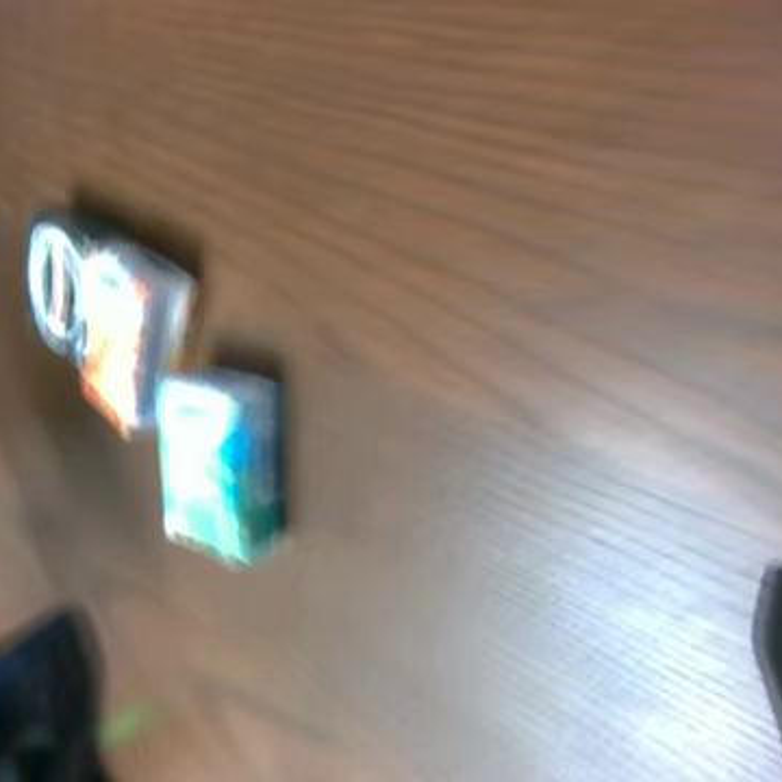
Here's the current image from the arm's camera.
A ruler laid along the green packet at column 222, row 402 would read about 0.080 meters.
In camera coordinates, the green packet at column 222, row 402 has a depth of 0.277 meters.
